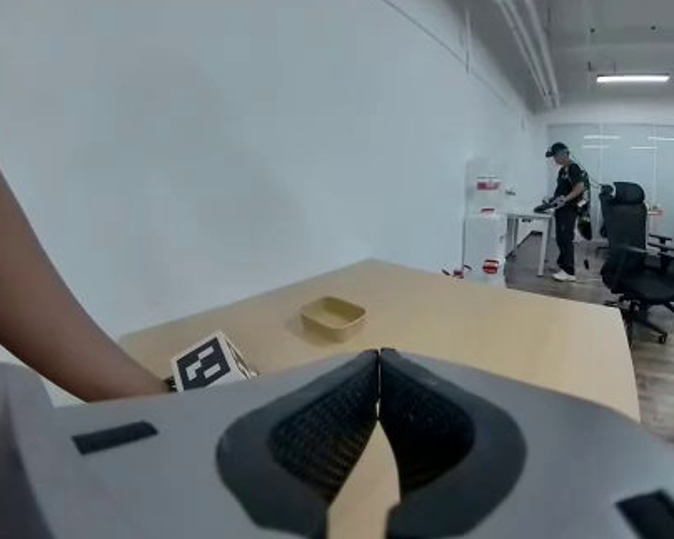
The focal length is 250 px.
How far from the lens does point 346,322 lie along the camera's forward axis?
659 mm

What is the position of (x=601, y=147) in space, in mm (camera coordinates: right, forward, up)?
(4297, 2423, 1848)

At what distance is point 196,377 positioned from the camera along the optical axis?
0.241 meters

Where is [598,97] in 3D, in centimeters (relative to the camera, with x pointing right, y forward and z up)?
(421.5, 213.9, 268.1)

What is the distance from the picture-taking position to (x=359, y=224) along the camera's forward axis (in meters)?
1.103

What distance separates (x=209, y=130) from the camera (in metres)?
0.633

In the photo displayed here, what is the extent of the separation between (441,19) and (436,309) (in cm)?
192.2

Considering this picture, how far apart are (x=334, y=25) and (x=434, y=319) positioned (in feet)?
3.773

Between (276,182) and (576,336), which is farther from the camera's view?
(276,182)

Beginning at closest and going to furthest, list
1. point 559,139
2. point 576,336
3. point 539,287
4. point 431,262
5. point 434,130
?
1. point 576,336
2. point 434,130
3. point 431,262
4. point 539,287
5. point 559,139

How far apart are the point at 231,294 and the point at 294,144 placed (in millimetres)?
543

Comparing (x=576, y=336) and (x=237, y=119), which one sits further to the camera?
(x=237, y=119)

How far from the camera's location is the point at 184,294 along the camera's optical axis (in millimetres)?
715

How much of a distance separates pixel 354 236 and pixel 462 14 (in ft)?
7.082

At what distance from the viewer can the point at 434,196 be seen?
146.1cm

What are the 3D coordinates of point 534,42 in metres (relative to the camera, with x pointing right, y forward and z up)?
(2.066, 1.495, 2.403)

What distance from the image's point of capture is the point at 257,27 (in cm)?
59.0

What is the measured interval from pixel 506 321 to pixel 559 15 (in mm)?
4236

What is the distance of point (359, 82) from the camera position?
0.896 m

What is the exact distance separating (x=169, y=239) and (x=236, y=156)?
30.8cm

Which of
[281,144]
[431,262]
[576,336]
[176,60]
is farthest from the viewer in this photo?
[431,262]

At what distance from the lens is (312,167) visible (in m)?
0.883

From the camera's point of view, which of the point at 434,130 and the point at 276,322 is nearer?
the point at 276,322
